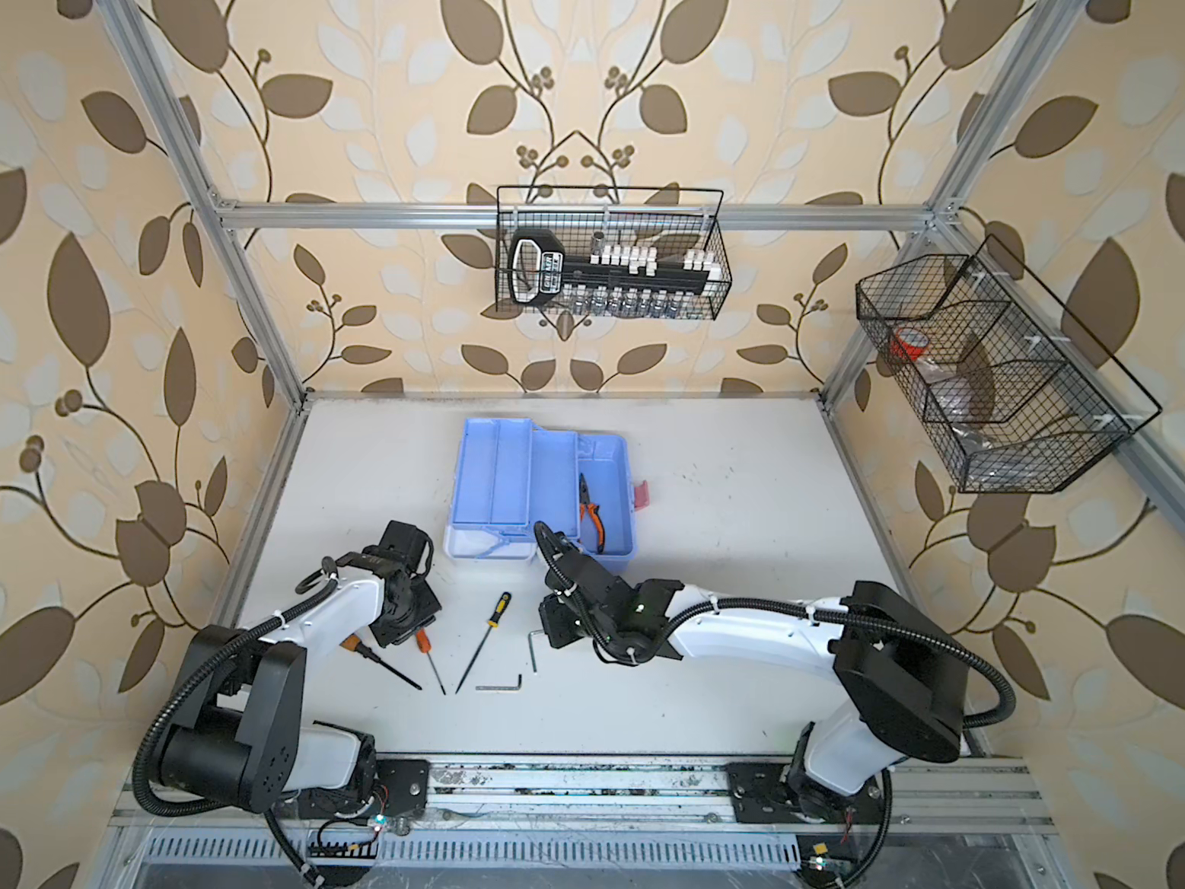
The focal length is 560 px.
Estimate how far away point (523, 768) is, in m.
0.787
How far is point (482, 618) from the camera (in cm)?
91.2
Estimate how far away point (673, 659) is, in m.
0.615
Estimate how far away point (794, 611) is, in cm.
49.9
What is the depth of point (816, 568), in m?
0.970
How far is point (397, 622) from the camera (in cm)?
76.8
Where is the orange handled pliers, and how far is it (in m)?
(586, 508), 1.032 m
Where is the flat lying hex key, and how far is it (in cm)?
(517, 687), 84.2 cm
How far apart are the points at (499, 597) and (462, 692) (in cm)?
15.5
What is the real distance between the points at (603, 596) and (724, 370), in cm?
74.3
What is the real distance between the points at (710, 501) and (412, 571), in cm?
60.0
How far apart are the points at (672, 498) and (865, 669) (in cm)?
64.5
